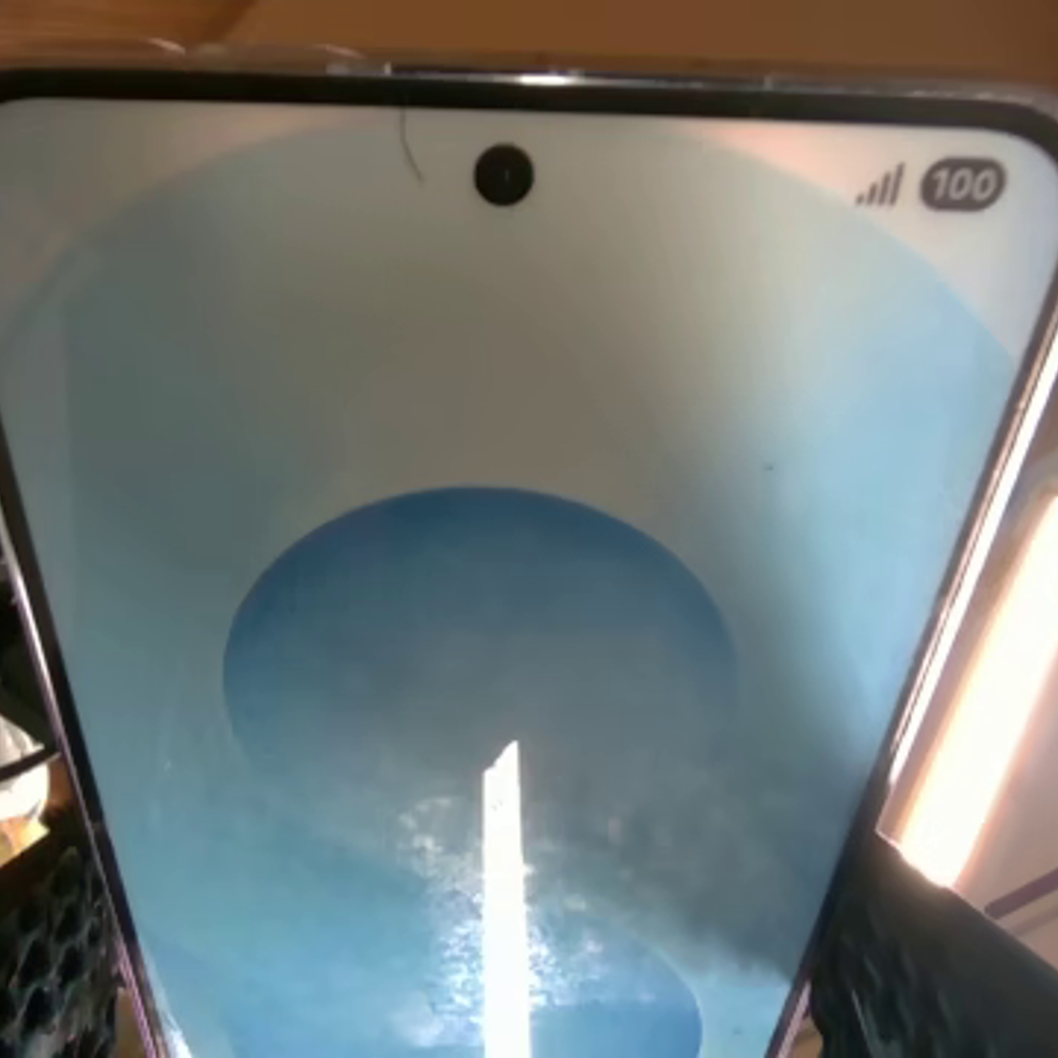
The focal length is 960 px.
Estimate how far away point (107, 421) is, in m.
0.07
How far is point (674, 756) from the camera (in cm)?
7.8
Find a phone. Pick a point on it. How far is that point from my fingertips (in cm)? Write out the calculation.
Where the fingertips would meet: at (460, 870), depth ≈ 9.5 cm
Phone: at (504, 380), depth ≈ 6.3 cm
Forward = object depth - fingertip depth = 6.3 - 9.5 = -3.2 cm
Right of the fingertips ≈ 0.3 cm
Down from the fingertips ≈ -4.4 cm
Distance = √(forward² + right² + down²) = √((-3.2)² + 0.3² + (-4.4)²) = 5.4 cm
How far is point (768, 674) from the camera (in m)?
0.07
